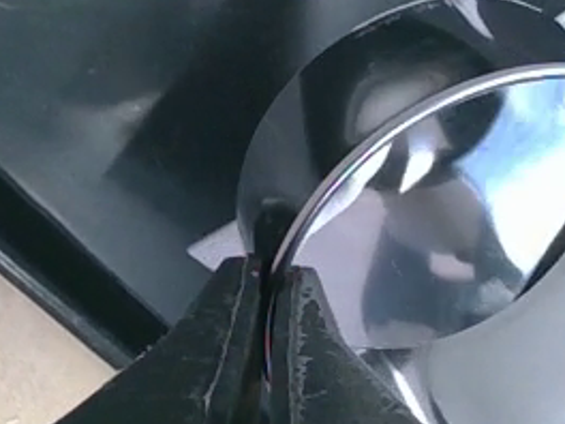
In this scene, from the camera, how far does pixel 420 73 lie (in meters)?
0.136

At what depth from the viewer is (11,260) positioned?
0.725 ft

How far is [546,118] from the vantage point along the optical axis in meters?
0.156

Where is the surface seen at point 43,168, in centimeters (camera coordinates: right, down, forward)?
(-6.2, -1.2, 24.2)

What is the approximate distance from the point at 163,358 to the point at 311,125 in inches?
2.07

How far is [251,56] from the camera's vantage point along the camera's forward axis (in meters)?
0.258

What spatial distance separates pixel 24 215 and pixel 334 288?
10.6cm

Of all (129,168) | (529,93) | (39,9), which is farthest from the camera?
(129,168)

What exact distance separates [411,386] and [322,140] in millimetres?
55

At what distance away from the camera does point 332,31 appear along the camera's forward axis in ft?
0.876

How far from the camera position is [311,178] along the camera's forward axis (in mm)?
133

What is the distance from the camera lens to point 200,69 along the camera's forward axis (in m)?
0.252

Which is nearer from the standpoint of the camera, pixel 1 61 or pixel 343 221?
pixel 343 221

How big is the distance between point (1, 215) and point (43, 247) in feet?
0.050

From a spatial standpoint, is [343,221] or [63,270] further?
[63,270]

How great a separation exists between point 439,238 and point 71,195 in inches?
4.69

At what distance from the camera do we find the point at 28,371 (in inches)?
10.24

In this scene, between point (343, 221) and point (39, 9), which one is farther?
point (39, 9)

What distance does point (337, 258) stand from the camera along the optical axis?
160 millimetres

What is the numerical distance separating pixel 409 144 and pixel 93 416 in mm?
83

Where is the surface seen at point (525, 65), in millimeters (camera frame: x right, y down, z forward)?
(36, -22, 133)

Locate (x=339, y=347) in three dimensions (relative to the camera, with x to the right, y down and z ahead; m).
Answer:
(0.007, 0.015, 0.106)

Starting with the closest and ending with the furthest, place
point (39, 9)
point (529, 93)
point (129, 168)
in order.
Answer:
point (529, 93) < point (39, 9) < point (129, 168)
